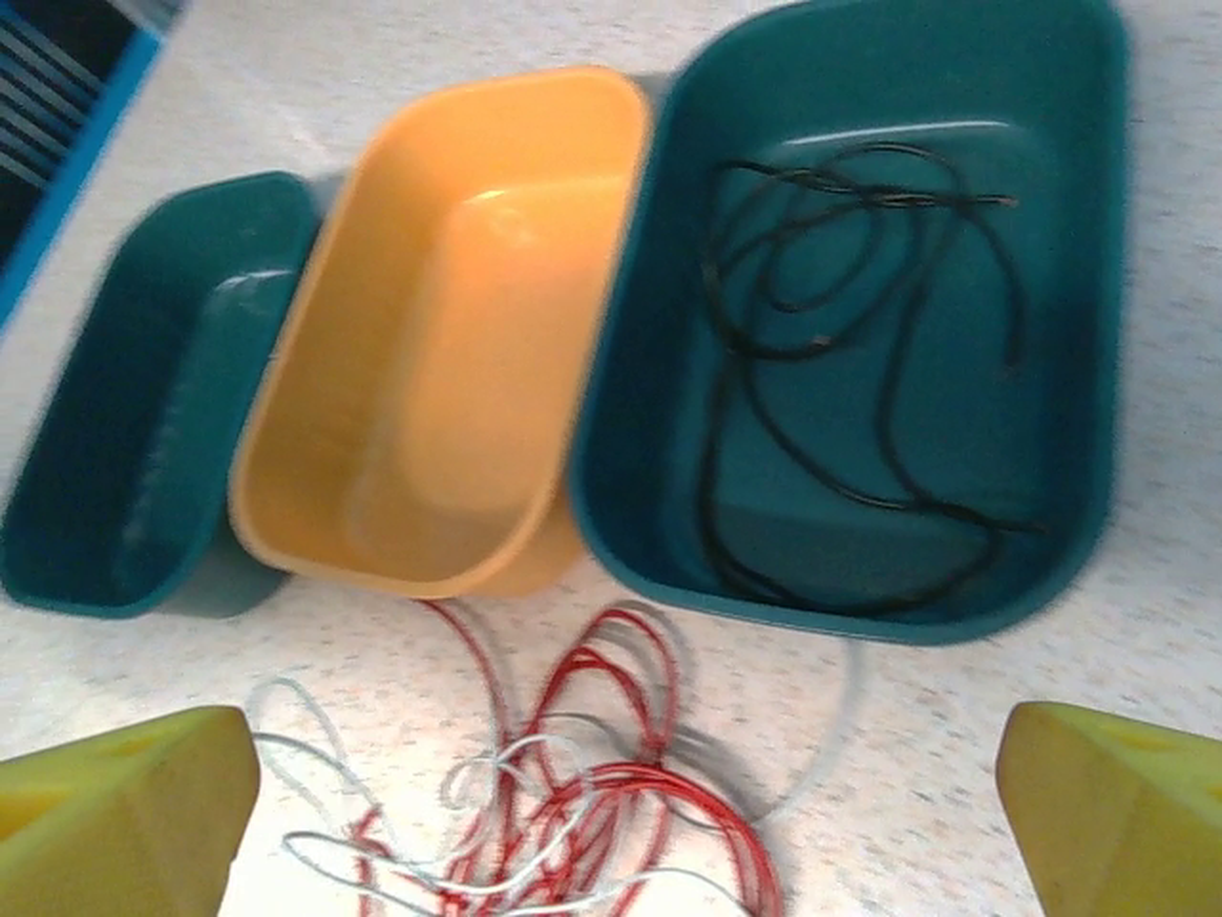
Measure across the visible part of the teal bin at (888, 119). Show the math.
Real size ≈ 16.1 cm
Edge pixels: (610, 300), (1119, 328)
Apparent size = √((1119 - 610)² + (328 - 300)²) = 510 px
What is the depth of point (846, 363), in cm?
30.2
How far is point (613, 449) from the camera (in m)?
0.279
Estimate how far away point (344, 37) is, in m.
0.548
